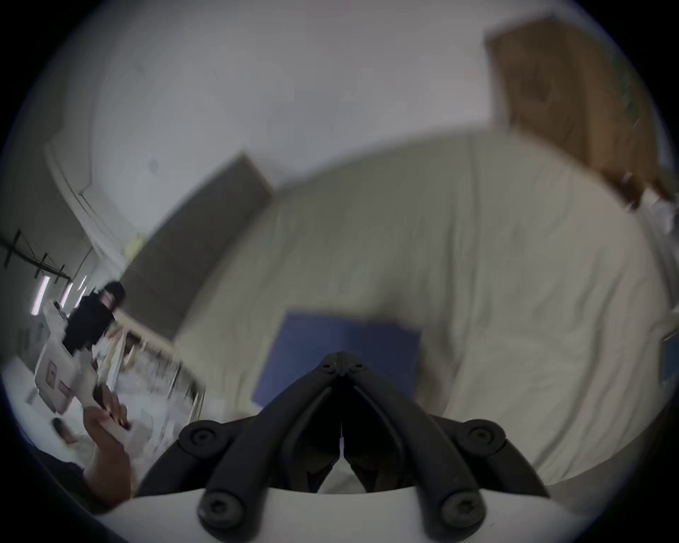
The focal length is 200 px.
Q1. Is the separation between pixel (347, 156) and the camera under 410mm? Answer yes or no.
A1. No.

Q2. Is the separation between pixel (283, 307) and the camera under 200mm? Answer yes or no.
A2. No.

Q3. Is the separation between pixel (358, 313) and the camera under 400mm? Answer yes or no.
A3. Yes.

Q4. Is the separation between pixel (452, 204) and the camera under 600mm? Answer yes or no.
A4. Yes.

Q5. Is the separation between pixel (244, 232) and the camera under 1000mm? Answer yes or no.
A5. Yes.

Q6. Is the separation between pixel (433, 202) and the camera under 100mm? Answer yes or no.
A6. No.

